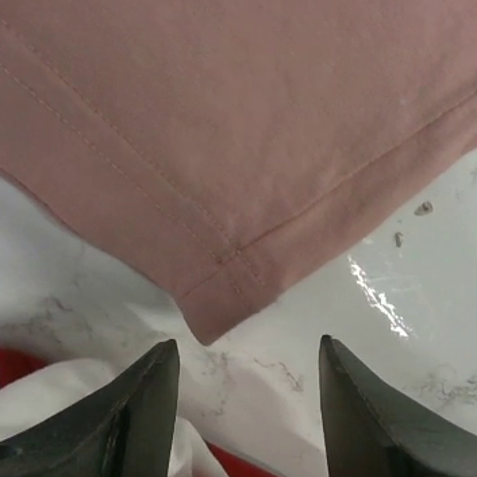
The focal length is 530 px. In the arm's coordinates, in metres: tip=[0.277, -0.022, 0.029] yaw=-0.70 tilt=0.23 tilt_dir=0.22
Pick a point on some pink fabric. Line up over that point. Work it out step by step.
Pink fabric: at (222, 118)
Spot straight below the gripper: (238, 307)
Offset right in the picture: about -0.003 m
Offset up in the picture: about 0.061 m
Picture right, in the arm's axes = (cos(yaw), sin(yaw)) = (cos(-0.70), sin(-0.70)) = (0.765, -0.644)
Picture up, in the arm's axes = (-sin(yaw), cos(yaw)) = (0.644, 0.765)
Move = offset right * picture right + offset up * picture up = -0.003 * (0.765, -0.644) + 0.061 * (0.644, 0.765) = (0.037, 0.049) m
Goal = tip + move = (0.277, -0.022) + (0.037, 0.049) = (0.314, 0.027) m
Distance to move = sqrt(0.037^2 + 0.049^2) = 0.061 m
Lined up before the move (within 0.02 m)? 0.061 >= 0.02, so no
